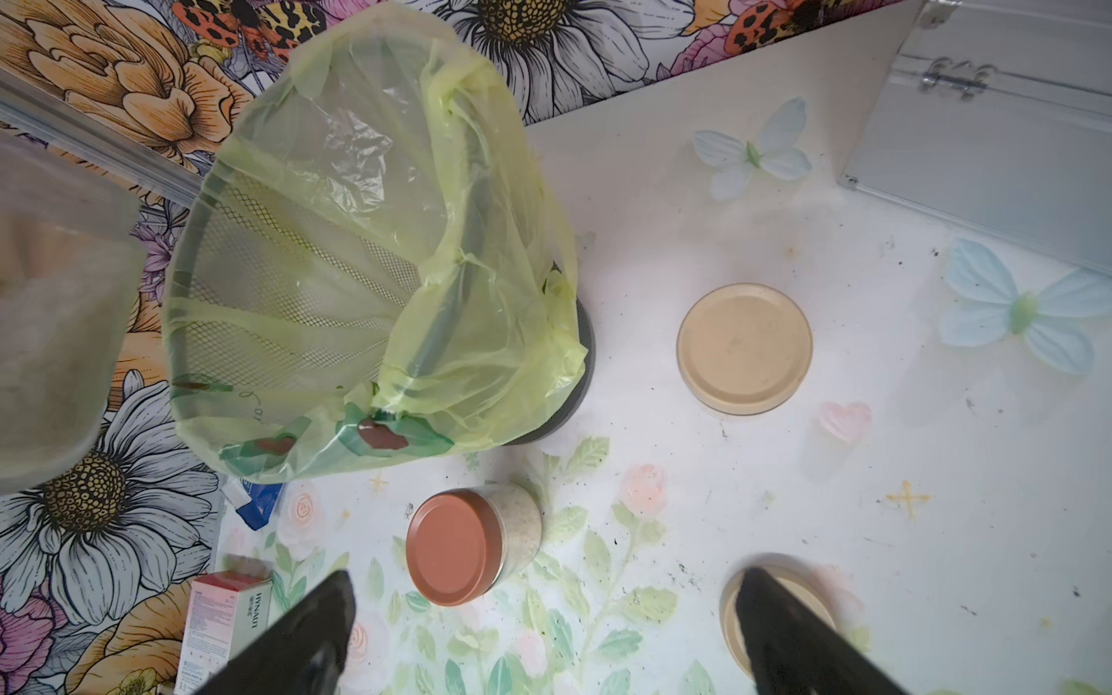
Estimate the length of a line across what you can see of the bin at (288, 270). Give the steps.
True size ≈ 23.5 cm
Edges: (327, 30), (395, 464)
Size in pixels = √((395 - 327)² + (464 - 30)²) = 439 px
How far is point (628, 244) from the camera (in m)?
0.422
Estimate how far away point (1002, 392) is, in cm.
29.2
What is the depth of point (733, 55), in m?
0.430
